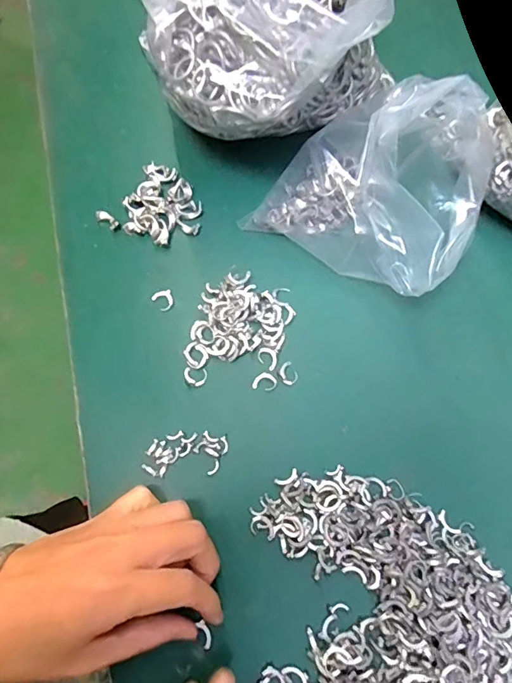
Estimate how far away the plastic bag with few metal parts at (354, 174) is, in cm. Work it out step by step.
Edges: (464, 74), (367, 281)
True size ≈ 13.2 cm
Size in pixels = √((464 − 367)² + (281 − 74)²) = 229 px
Focal length ≈ 490 px
Distance = focal length × true size ÷ size in pixels = 490 × 13.2 ÷ 229 = 28.2 cm
